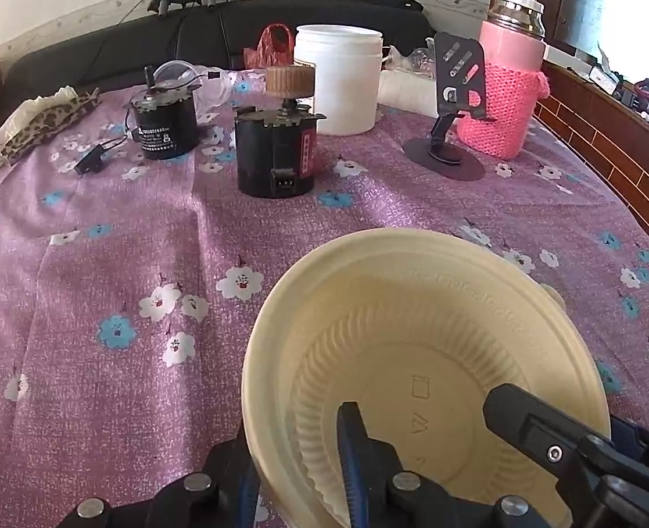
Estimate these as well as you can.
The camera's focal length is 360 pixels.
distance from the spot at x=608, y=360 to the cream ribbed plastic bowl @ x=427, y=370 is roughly fourteen centimetres
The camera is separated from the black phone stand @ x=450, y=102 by twenty-nine centimetres.
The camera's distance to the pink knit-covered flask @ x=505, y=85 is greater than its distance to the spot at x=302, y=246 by seven centimetres.
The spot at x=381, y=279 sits fifteen centimetres from the camera.
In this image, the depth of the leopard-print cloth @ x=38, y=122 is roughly thirty-five centimetres.
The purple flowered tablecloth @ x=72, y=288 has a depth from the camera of eighteen centimetres.
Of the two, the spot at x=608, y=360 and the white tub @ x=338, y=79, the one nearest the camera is the spot at x=608, y=360.
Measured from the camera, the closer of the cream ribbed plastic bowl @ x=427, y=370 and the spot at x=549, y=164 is the cream ribbed plastic bowl @ x=427, y=370.
